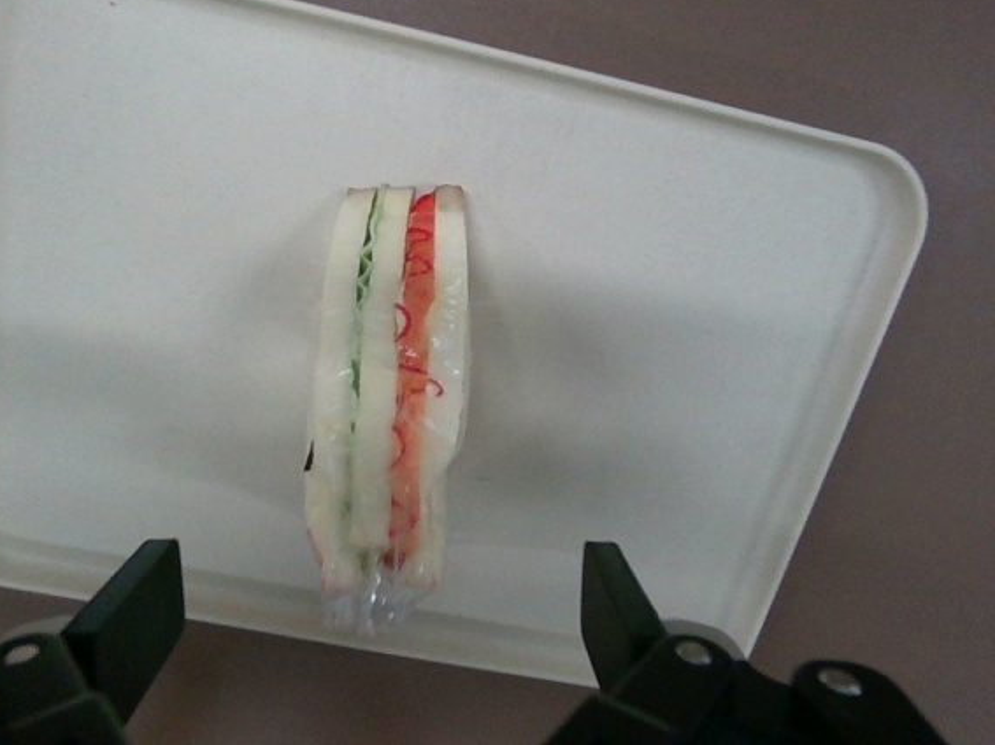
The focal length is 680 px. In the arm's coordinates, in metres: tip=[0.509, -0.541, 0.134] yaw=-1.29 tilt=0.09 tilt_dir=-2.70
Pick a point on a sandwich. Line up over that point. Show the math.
Sandwich: at (390, 395)
Where the gripper would land: (395, 468)
Error right in the image ≈ -0.001 m
Error up in the image ≈ 0.019 m
Image right, in the arm's axes = (cos(yaw), sin(yaw)) = (cos(-1.29), sin(-1.29)) = (0.277, -0.961)
Image up, in the arm's axes = (-sin(yaw), cos(yaw)) = (0.961, 0.277)
Move = error right · image right + error up · image up = -0.001 · (0.277, -0.961) + 0.019 · (0.961, 0.277) = (0.018, 0.006) m
Target = tip + move = (0.509, -0.541) + (0.018, 0.006) = (0.527, -0.535) m
Length of the move = √(0.018² + 0.006²) = 0.019 m
Lined up before the move (within 0.02 m)? 0.019 < 0.02, so yes
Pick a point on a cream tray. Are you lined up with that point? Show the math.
Cream tray: at (662, 255)
Where the gripper would land: (395, 468)
Error right in the image ≈ 0.107 m
Error up in the image ≈ 0.052 m
Image right, in the arm's axes = (cos(yaw), sin(yaw)) = (cos(-1.29), sin(-1.29)) = (0.277, -0.961)
Image up, in the arm's axes = (-sin(yaw), cos(yaw)) = (0.961, 0.277)
Move = error right · image right + error up · image up = 0.107 · (0.277, -0.961) + 0.052 · (0.961, 0.277) = (0.080, -0.088) m
Target = tip + move = (0.509, -0.541) + (0.080, -0.088) = (0.589, -0.629) m
Length of the move = √(0.080² + (-0.088)²) = 0.119 m
Lined up (within 0.02 m)? 0.119 ≥ 0.02, so no
